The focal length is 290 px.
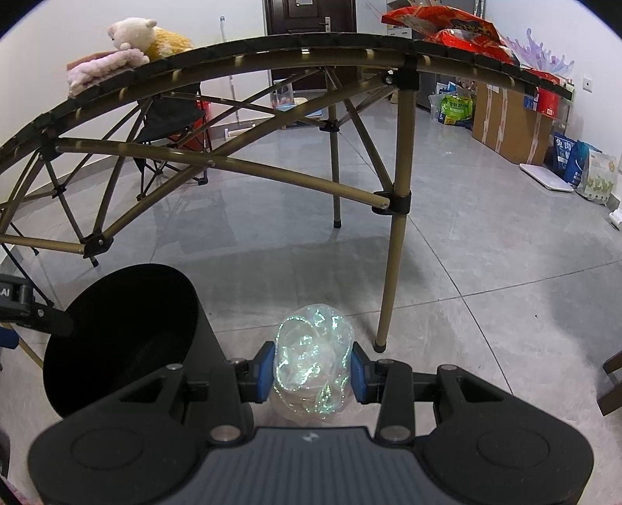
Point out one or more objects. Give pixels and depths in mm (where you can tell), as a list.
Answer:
- crumpled clear wrapper (313,359)
- bin (121,330): 355 mm

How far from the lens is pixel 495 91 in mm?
1256

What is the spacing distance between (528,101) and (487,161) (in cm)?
49.9

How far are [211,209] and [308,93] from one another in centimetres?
315.5

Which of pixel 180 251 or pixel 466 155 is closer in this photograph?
pixel 180 251

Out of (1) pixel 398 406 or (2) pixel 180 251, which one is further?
(2) pixel 180 251

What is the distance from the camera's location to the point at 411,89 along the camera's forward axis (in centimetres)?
23.1

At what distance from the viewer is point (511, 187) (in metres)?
1.075

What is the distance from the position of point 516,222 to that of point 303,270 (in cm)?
81.6

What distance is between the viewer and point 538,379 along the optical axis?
44.3 cm

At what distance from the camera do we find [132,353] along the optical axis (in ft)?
1.258

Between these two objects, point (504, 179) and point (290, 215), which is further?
point (504, 179)

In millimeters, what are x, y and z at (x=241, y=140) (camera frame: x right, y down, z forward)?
(-73, -144, 265)

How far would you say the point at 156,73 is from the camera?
0.149 m

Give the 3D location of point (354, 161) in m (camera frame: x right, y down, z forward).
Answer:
(0.192, -0.546, 1.234)

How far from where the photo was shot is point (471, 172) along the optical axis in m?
1.173

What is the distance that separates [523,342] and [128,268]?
29.77 inches

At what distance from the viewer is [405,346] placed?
21.34 inches
